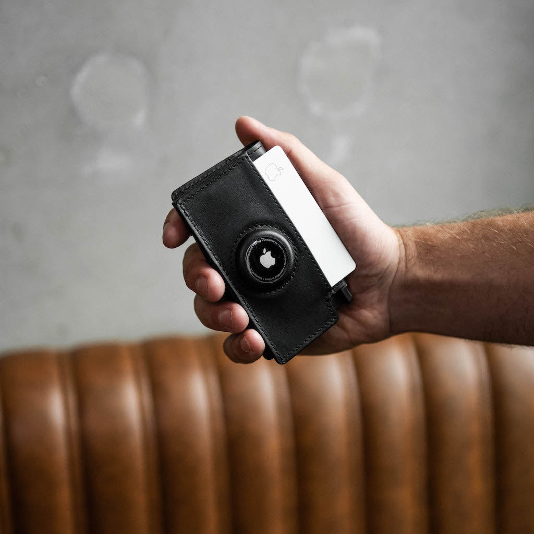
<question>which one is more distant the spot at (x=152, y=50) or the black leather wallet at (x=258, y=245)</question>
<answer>the spot at (x=152, y=50)</answer>
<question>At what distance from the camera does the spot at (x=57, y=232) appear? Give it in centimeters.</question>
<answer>61.3 cm</answer>
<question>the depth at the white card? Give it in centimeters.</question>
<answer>44.6 cm</answer>
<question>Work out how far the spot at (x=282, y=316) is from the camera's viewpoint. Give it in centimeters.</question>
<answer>44.5 cm</answer>
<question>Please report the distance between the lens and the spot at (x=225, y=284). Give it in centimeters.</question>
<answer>43.9 cm</answer>
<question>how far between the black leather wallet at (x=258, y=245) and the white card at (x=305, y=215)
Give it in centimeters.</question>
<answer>3.5 cm</answer>
